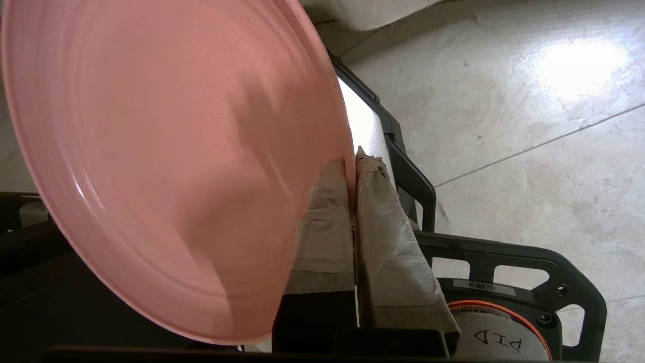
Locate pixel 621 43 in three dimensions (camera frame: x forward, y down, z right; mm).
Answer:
(508, -224, 469)

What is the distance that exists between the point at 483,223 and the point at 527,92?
260mm

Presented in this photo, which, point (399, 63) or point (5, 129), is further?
point (5, 129)

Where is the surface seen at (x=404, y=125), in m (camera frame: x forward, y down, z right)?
(0.659, -0.120, 0.162)

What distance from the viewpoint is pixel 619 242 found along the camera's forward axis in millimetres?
579

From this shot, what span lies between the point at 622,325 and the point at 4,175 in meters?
1.91

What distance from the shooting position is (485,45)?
1.875 ft

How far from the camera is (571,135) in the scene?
56.2cm

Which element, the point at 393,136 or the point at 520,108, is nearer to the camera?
the point at 393,136

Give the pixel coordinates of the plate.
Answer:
(167, 150)

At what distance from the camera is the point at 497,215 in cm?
64.0

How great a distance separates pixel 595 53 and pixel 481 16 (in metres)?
0.19

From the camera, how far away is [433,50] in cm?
60.3

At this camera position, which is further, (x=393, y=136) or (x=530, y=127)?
(x=530, y=127)

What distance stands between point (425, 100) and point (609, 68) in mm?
289

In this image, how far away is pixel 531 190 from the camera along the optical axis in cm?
60.8

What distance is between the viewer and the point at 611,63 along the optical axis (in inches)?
20.43

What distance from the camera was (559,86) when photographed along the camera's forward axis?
0.55 m
